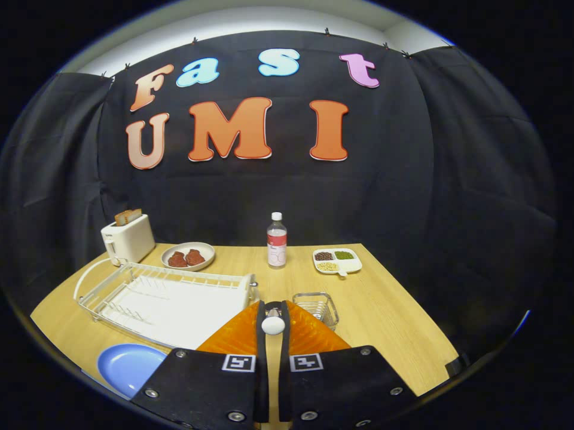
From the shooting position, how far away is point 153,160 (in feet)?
2.33

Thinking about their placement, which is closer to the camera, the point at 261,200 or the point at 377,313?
the point at 377,313

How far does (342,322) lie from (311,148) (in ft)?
2.21

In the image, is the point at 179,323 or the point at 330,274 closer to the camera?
the point at 179,323

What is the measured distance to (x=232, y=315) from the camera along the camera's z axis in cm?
36.4

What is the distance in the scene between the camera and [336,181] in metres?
0.77

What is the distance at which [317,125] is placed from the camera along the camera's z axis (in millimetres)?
691

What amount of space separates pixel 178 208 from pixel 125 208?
367 mm

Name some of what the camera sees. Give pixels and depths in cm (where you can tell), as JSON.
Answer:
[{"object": "plate", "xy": [130, 367]}, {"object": "toaster", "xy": [127, 237], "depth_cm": 48.1}, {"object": "basket", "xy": [316, 307], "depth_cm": 34.4}, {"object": "dish rack", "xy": [164, 301], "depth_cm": 37.2}]

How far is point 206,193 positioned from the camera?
769 millimetres

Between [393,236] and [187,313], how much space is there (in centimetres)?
88.1

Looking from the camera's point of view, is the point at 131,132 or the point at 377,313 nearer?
the point at 377,313

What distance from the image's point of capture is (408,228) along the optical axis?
0.81 m

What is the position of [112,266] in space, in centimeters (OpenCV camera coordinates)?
(-63.0, 20.7, 47.5)

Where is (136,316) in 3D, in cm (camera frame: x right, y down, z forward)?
(-34.9, 27.4, 29.4)

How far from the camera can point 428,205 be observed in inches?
30.01

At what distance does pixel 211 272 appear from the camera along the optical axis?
552 mm

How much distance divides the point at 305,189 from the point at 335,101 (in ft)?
1.48
